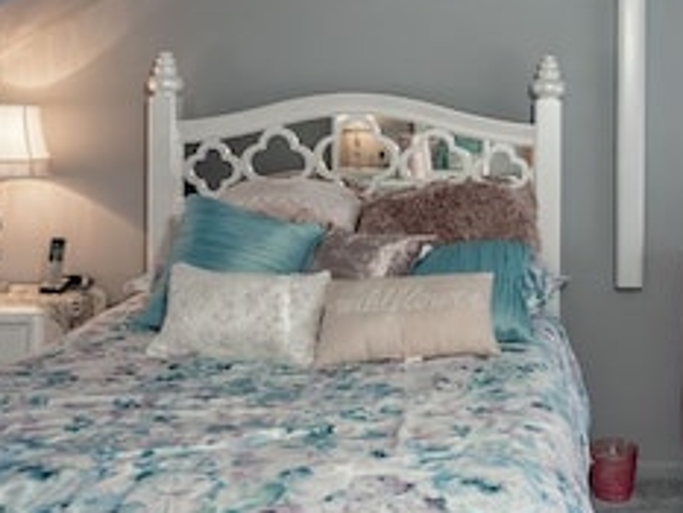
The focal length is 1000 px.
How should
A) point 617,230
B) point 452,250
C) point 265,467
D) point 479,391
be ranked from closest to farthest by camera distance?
point 265,467 < point 479,391 < point 452,250 < point 617,230

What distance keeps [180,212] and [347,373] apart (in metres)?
1.27

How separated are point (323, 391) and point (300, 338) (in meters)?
0.35

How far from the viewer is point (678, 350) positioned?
3455mm

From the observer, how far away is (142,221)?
3790 mm

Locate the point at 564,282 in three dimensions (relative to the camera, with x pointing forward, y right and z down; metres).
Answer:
(3.39, 0.76, 0.09)

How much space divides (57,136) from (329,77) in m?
0.99

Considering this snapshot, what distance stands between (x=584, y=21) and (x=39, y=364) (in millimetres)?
2019

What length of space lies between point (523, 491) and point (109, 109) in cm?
254

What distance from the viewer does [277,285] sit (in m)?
2.70

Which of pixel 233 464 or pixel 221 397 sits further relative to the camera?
pixel 221 397

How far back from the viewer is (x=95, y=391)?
92.7 inches

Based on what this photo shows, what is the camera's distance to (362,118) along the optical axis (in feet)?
11.4

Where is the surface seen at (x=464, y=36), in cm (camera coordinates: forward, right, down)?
(348, 43, -78)

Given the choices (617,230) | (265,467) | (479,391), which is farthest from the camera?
(617,230)

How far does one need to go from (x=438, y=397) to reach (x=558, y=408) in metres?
0.26

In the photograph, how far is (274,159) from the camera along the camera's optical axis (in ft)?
11.8

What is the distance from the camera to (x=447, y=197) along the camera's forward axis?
3.09 meters

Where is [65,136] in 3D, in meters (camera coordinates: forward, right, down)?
(3.80, -0.95, -0.44)

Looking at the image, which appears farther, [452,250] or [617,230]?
[617,230]

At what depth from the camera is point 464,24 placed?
3476 mm

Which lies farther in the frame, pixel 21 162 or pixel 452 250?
pixel 21 162

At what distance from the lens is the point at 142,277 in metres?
3.57
